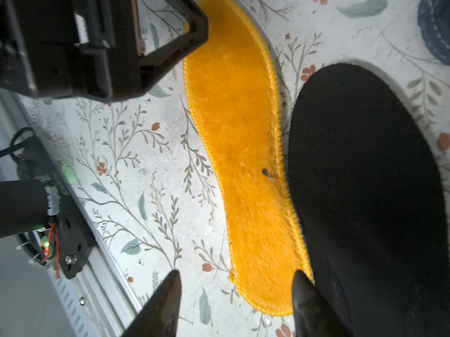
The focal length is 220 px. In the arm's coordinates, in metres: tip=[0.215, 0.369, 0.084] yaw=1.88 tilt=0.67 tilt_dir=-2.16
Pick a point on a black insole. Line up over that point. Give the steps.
Black insole: pixel (370, 185)
Where the gripper would land: (282, 239)
Offset right in the picture: about 0.054 m
Offset up in the picture: about 0.037 m
Picture right, in the arm's axes = (cos(yaw), sin(yaw)) = (cos(1.88), sin(1.88)) = (-0.304, 0.953)
Picture up, in the arm's axes = (-sin(yaw), cos(yaw)) = (-0.953, -0.304)
Move = offset right * picture right + offset up * picture up = 0.054 * (-0.304, 0.953) + 0.037 * (-0.953, -0.304) = (-0.052, 0.040) m
New position = tip + move = (0.215, 0.369) + (-0.052, 0.040) = (0.163, 0.409) m
Length of the move = sqrt((-0.052)^2 + 0.040^2) = 0.066 m
Lined up to begin with (within 0.02 m)? 0.066 >= 0.02, so no
